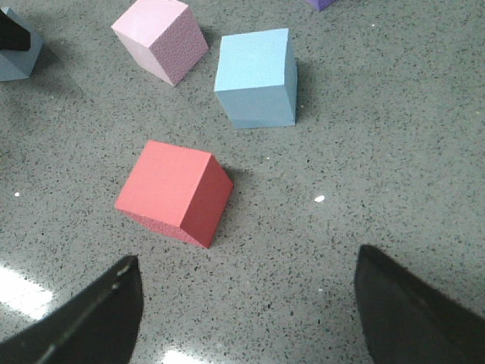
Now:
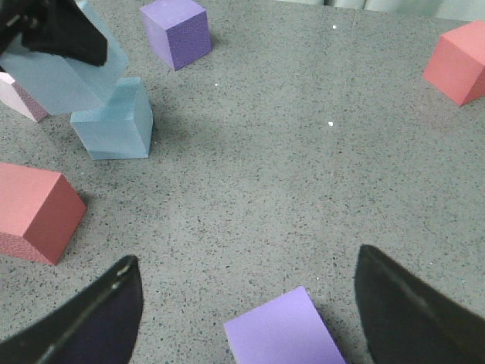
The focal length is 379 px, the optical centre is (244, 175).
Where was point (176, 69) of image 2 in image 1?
[321, 8]
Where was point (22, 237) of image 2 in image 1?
[179, 227]
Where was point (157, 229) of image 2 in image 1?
[313, 213]
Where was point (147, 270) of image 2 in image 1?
[305, 262]
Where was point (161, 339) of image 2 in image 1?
[330, 348]
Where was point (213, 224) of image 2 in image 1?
[382, 212]
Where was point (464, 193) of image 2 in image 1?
out of view
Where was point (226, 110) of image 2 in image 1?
[389, 59]
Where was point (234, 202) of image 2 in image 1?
[408, 184]
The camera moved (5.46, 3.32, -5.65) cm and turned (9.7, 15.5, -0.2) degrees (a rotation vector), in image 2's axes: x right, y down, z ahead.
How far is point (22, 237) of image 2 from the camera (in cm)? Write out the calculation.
Match in image 1: (179, 227)
Lens distortion: small
Without the rotation = (179, 227) rotated by (-9.7, -15.5, 0.2) degrees = (60, 303)
Shift in y = 303 - 237 = 66 px
Pixels from centre = 303 - 175 = 128 px
Depth = (focal length * move down - pixels from centre * move ahead) / shift = (379 * 3.32 - 128 * (-5.65)) / 66 = (1258.28 - (-723.2)) / 66 = 1981.48 / 66 = 30.0 cm
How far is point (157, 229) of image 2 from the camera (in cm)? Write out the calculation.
Match in image 1: (313, 213)
Lens distortion: small
Without the rotation = (313, 213) rotated by (-9.7, -15.5, 0.2) degrees = (210, 279)
Shift in x = 210 - 157 = 53 px
Pixels from centre = 210 - 244 = -34 px
Depth = (focal length * move right - pixels from centre * move ahead) / shift = (379 * 5.46 - (-34) * (-5.65)) / 53 = (2069.34 - 192.1) / 53 = 1877.24 / 53 = 35.4 cm
